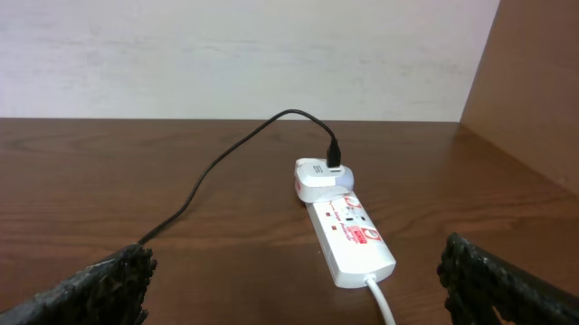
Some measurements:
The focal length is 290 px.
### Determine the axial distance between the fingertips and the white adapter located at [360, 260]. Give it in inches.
5.9 in.

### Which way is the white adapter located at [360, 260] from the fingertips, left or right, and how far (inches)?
Right 2.8 in.

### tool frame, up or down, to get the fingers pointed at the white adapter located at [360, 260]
Down.

